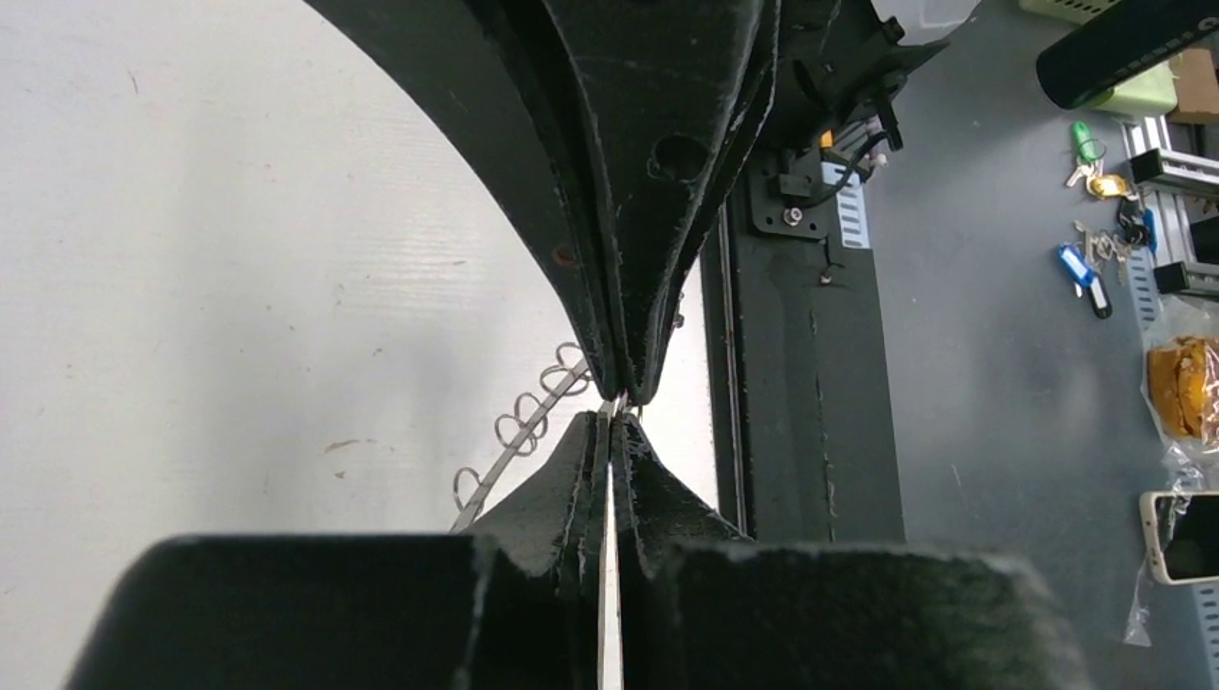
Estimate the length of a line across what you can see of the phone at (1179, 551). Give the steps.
Physical size ≈ 8.1 cm
Edges: (1179, 492), (1179, 584)
Size in the image = 584 − 492 = 92 px
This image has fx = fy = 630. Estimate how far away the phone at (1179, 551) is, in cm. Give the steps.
Distance = focal length × physical size ÷ size in the image = 630 × 8.1 ÷ 92 = 55.5 cm
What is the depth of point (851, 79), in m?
0.394
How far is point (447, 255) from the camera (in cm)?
38.7
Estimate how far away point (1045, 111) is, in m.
0.638
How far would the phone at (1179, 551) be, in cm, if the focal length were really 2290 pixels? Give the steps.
Distance = focal length × physical size ÷ size in the image = 2290 × 8.1 ÷ 92 = 201.6 cm
